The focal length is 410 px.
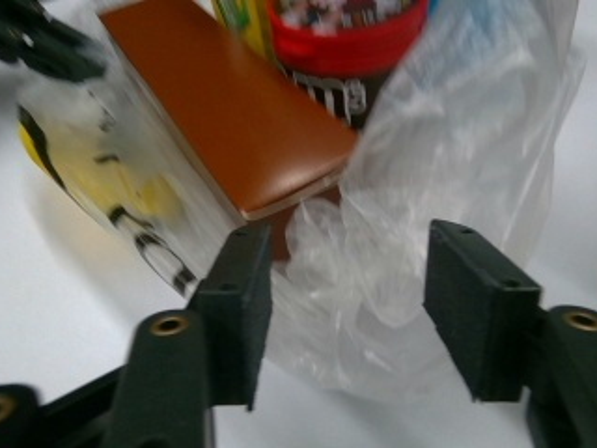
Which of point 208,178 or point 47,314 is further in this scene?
point 47,314

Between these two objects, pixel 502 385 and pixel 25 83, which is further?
pixel 25 83

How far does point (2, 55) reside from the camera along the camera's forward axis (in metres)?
0.238

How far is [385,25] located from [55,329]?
6.87 inches

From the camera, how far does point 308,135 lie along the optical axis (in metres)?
0.139

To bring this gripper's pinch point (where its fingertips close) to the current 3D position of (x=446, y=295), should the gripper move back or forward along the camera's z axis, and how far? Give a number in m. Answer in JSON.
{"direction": "back", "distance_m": 0.026}

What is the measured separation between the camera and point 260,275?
0.264 ft

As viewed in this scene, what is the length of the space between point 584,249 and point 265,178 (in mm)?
131

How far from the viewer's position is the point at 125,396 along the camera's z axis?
0.053m

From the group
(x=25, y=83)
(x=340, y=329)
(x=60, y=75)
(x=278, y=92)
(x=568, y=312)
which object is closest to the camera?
(x=568, y=312)

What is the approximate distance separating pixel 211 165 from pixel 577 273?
5.63 inches

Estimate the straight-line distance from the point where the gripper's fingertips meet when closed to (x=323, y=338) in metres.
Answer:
0.038

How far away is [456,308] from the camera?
82mm

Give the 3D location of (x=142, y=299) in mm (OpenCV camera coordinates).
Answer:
(-65, 32, 173)

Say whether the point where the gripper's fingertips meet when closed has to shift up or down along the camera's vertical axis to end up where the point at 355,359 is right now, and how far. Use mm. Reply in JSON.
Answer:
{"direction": "down", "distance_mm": 40}

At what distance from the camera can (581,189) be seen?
0.579ft

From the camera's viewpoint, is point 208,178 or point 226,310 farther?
point 208,178

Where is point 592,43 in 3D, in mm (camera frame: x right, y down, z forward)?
(188, -116, 251)

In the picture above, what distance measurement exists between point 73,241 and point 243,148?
0.367 ft

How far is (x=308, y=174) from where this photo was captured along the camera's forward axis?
128 millimetres

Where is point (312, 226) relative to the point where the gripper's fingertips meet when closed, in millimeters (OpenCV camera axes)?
(-9, -6, 16)

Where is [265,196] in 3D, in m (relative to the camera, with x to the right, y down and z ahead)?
(-0.010, -0.008, 0.124)

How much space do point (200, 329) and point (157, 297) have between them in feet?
0.380

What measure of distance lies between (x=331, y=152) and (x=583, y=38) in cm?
23.7

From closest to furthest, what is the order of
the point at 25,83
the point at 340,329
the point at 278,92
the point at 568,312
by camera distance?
the point at 568,312 → the point at 340,329 → the point at 278,92 → the point at 25,83

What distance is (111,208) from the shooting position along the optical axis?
165 mm

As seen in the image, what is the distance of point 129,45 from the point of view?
0.649 ft
